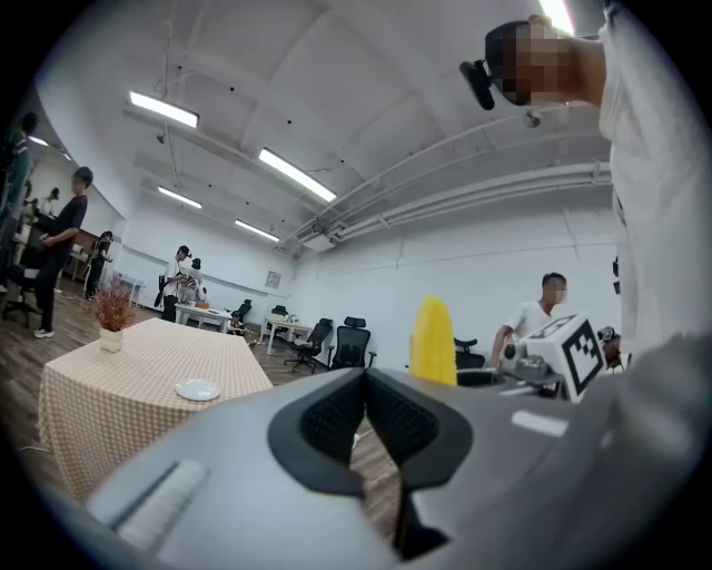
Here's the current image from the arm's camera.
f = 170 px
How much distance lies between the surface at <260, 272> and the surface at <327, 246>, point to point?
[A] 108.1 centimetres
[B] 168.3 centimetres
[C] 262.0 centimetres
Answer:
C
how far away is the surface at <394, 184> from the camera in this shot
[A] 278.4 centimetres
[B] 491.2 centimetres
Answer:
A
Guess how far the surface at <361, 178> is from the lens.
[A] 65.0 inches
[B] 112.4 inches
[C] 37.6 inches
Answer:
B
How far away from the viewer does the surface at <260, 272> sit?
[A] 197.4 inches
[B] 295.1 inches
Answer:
A
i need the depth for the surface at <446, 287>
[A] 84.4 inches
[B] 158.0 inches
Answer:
A
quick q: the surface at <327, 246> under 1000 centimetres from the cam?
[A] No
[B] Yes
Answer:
B
